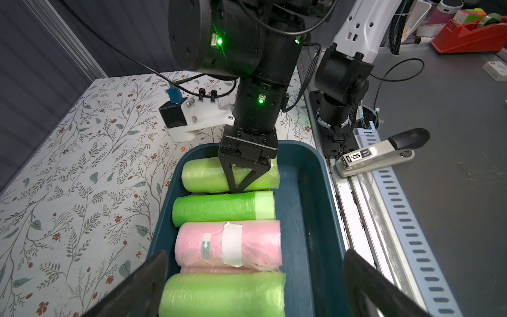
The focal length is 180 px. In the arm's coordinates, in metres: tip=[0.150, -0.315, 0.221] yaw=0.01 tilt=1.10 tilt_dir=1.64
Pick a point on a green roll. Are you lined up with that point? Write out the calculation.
Green roll: at (222, 296)
Going straight down, the gripper lands at: (266, 277)
Offset right in the image ≈ -0.048 m
Offset up in the image ≈ -0.015 m
Image right, in the arm's axes = (cos(yaw), sin(yaw)) = (cos(0.01), sin(0.01)) = (1.000, 0.010)
Image up, in the arm's axes = (-sin(yaw), cos(yaw)) = (-0.010, 1.000)
Move = offset right * image right + offset up * image up = -0.048 * (1.000, 0.010) + (-0.015) * (-0.010, 1.000) = (-0.048, -0.015) m
Goal = tip + move = (0.150, -0.315) + (-0.048, -0.015) = (0.102, -0.330) m
Distance to move = sqrt((-0.048)^2 + (-0.015)^2) = 0.050 m
Lined up (within 0.02 m)? 0.050 >= 0.02, so no
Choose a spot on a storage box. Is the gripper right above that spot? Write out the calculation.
Storage box: at (307, 219)
Going straight down, the gripper lands at: (266, 277)
Offset right in the image ≈ 0.068 m
Offset up in the image ≈ 0.083 m
Image right, in the arm's axes = (cos(yaw), sin(yaw)) = (cos(0.01), sin(0.01)) = (1.000, 0.010)
Image up, in the arm's axes = (-sin(yaw), cos(yaw)) = (-0.010, 1.000)
Move = offset right * image right + offset up * image up = 0.068 * (1.000, 0.010) + 0.083 * (-0.010, 1.000) = (0.067, 0.084) m
Goal = tip + move = (0.150, -0.315) + (0.067, 0.084) = (0.217, -0.231) m
Distance to move = sqrt(0.067^2 + 0.084^2) = 0.107 m
Lined up (within 0.02 m)? 0.107 >= 0.02, so no
